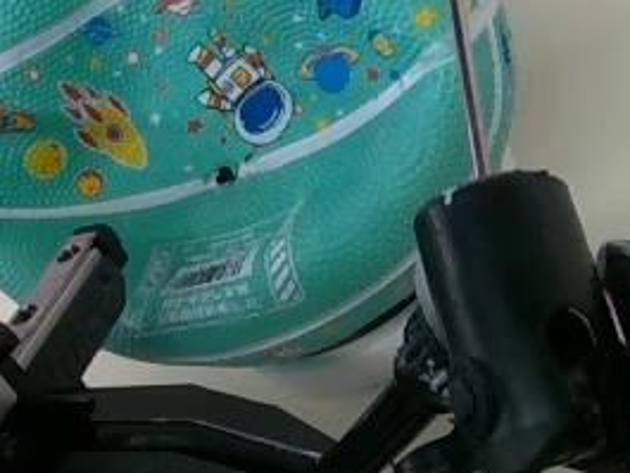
the spot at (51, 272)–the small black fitting located at (509, 322) distance (centimeters) = 13
the small black fitting located at (509, 322) depth (centimeters) = 9
measured distance the spot at (312, 224) to the spot at (540, 317) (centimeters) = 15
